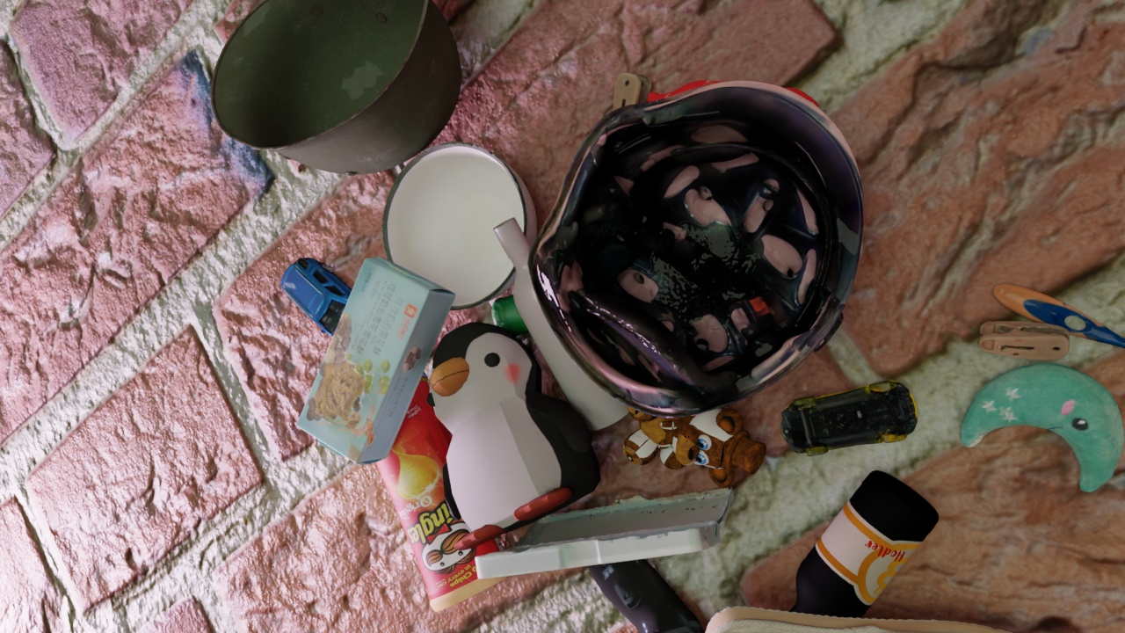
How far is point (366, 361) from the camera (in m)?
0.703
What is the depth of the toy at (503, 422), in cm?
72.5
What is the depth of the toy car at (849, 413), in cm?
65.2
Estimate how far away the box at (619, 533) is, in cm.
68.1
